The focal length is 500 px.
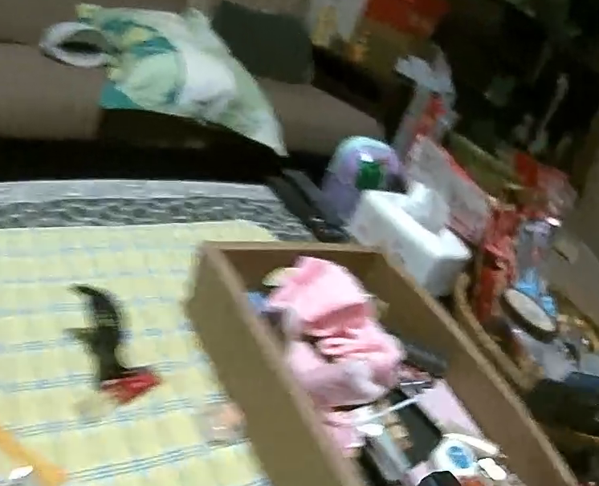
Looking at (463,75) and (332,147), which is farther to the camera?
(463,75)

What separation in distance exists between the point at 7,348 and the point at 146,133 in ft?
2.744

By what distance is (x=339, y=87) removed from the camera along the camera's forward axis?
1786 mm

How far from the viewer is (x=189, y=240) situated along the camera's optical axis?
0.621 metres

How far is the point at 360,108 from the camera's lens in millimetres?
1712

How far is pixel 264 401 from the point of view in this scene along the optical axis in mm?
364

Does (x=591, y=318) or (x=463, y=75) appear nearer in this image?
(x=591, y=318)

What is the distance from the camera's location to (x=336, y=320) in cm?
41.8

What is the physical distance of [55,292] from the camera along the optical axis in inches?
17.74

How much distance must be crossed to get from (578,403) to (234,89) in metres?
1.097

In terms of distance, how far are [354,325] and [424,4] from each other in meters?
2.129

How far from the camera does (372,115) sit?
1.691 m

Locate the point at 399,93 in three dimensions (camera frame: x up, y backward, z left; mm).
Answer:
(537, -1695, -366)

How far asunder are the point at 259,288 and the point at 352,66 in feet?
4.693

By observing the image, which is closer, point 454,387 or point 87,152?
point 454,387

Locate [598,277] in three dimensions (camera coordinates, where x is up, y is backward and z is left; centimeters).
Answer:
(-6.3, -144.2, -100.7)

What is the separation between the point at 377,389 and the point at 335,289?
0.304ft

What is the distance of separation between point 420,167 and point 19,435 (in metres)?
0.691

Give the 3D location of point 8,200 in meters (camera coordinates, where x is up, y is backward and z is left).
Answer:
(0.067, -0.555, 0.365)

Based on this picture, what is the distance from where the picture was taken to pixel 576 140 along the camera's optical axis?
2780 mm

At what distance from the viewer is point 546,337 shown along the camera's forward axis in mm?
556

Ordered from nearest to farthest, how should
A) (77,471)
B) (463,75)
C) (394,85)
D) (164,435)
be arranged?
(77,471) < (164,435) < (394,85) < (463,75)

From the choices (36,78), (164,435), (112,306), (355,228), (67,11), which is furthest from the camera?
(67,11)
